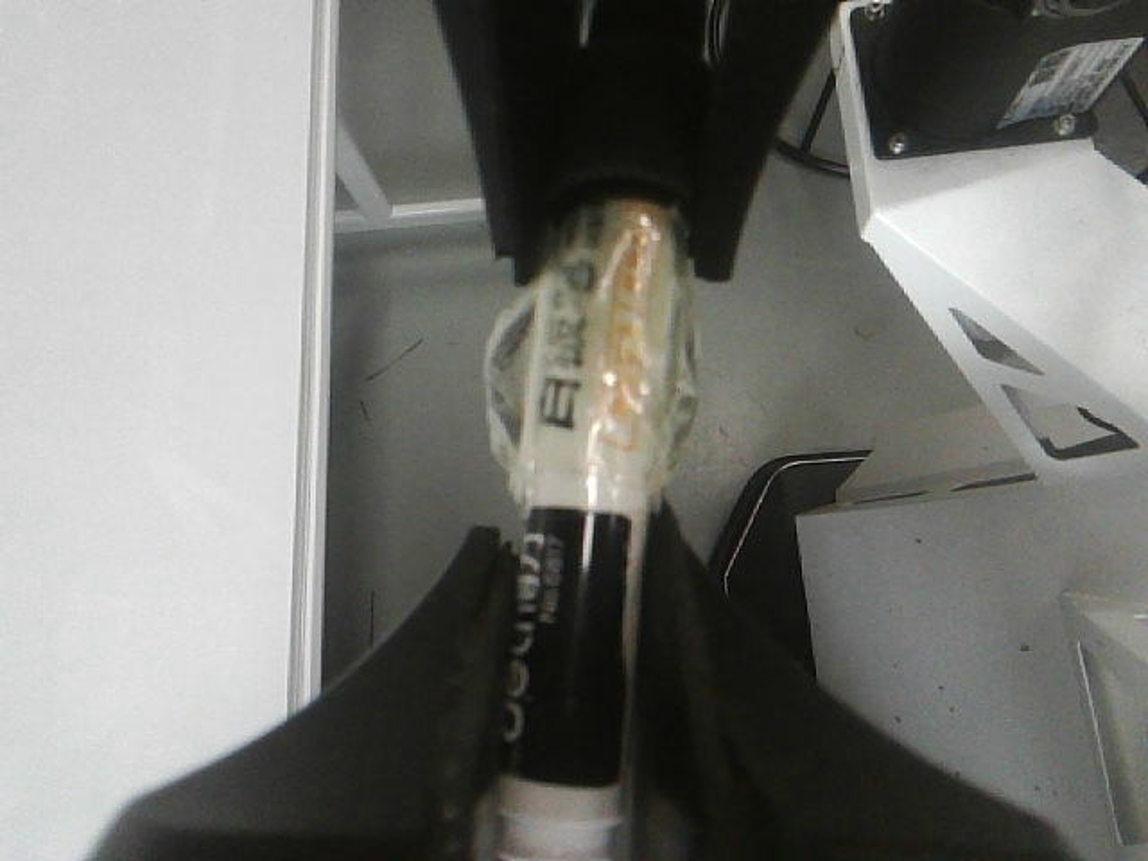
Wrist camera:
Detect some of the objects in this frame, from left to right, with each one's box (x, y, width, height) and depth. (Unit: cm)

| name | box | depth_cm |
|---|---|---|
| black plastic object | [93, 529, 422, 332] | 6.4 |
| white metal frame | [334, 118, 150, 115] | 113.7 |
| black plastic object | [436, 0, 400, 283] | 11.2 |
| black plastic object | [709, 452, 159, 224] | 96.4 |
| white metal frame | [832, 2, 316, 500] | 39.4 |
| black plastic object | [850, 0, 298, 158] | 35.7 |

